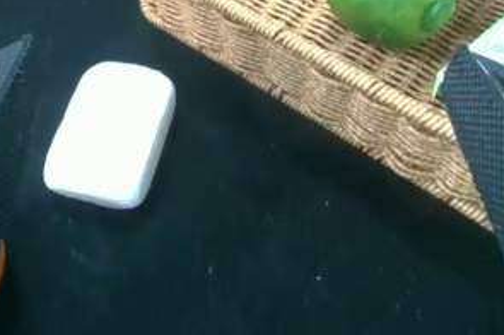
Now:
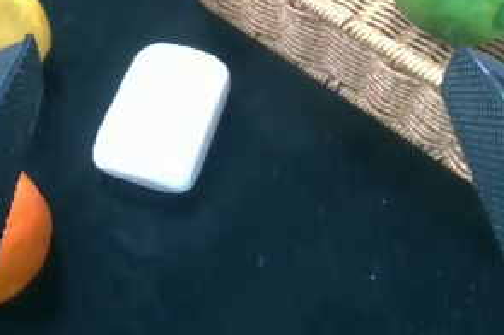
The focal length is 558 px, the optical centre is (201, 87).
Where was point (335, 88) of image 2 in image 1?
[278, 95]
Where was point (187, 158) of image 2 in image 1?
[135, 173]
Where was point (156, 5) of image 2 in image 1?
[103, 24]
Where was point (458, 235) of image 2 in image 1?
[398, 231]
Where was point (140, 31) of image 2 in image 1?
[87, 50]
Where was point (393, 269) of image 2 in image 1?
[338, 268]
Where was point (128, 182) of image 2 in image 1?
[80, 200]
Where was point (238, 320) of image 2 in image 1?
[190, 329]
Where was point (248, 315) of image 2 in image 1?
[200, 323]
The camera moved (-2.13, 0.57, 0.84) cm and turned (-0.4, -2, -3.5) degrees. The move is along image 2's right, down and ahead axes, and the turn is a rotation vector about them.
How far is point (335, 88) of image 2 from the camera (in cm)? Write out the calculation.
Match in image 1: (278, 95)
Lens distortion: small
With the camera's turn undone = (278, 95) rotated by (0.4, 2, 3.5) degrees = (297, 96)
Parallax in x = 297 - 335 = -38 px
Pixels from centre = 297 - 201 = 96 px
Depth = (focal length * move right - pixels from centre * move ahead) / parallax = (558 * (-2.13) - 96 * 0.84) / (-38) = (-1188.54 - 80.64) / (-38) = -1269.18 / (-38) = 33.4 cm
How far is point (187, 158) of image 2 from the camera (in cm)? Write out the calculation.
Match in image 1: (135, 173)
Lens distortion: small
With the camera's turn undone = (135, 173) rotated by (0.4, 2, 3.5) degrees = (150, 165)
Parallax in x = 150 - 187 = -37 px
Pixels from centre = 150 - 201 = -51 px
Depth = (focal length * move right - pixels from centre * move ahead) / parallax = (558 * (-2.13) - (-51) * 0.84) / (-37) = (-1188.54 - (-42.84)) / (-37) = -1145.7 / (-37) = 31.0 cm
